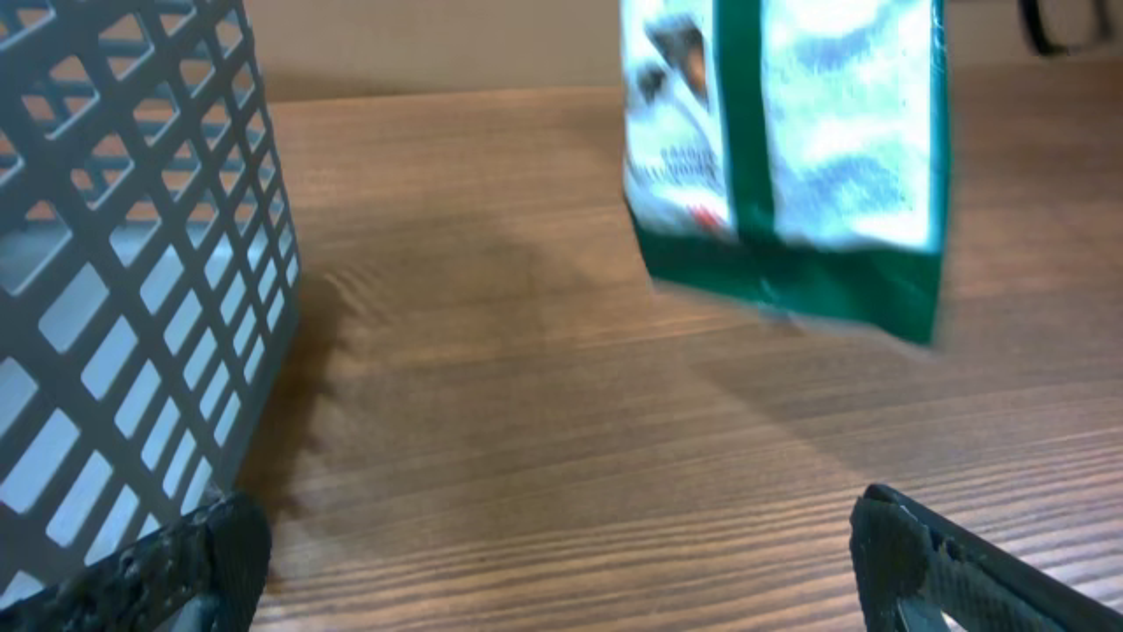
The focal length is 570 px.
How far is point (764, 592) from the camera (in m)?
0.274
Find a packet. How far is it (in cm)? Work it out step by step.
Position in the image: (785, 102)
Endpoints: (625, 172), (946, 172)
Span in the image = 946 − 625 = 321 px
Actual span ≈ 11.6 cm
Depth = focal length × actual span ÷ span in the image = 570 × 11.6 ÷ 321 = 20.6 cm
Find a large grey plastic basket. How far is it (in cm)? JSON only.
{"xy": [150, 265], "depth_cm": 19.4}
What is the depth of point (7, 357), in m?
0.144
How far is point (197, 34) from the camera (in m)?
0.217
